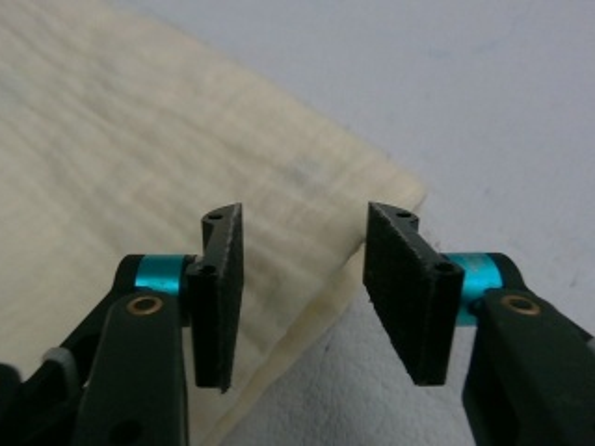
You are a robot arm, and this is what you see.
Could you estimate how far the surface at (402, 225) is from the camera?
It's about 86 millimeters away.
Depth reading at the surface at (38, 56)?
169 millimeters or so.
Checking: how far is the bare mat at (519, 112) from my camera right now?
It's about 171 millimeters away.
From the camera, how far is the cloth at (54, 175)?
138 millimeters from the camera.
Depth reading at the surface at (205, 279)?
The camera is 68 millimeters from the surface at (205, 279).
Is the surface at (322, 342) set back farther from the camera than the surface at (525, 43)? True or false?
false
Of the surface at (268, 91) and the surface at (324, 222), is the latter farther from the camera? True or false?
false
